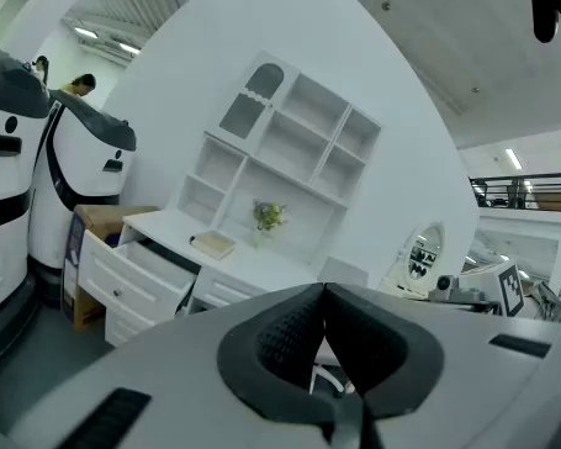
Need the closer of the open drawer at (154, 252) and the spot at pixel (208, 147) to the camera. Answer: The open drawer at (154, 252).
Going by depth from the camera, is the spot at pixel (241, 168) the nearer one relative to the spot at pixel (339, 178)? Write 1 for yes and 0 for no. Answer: 1
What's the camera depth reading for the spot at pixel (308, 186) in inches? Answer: 44.3 inches.
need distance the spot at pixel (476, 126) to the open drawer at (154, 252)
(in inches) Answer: 265.4 inches.
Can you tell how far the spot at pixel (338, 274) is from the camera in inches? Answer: 55.4 inches.
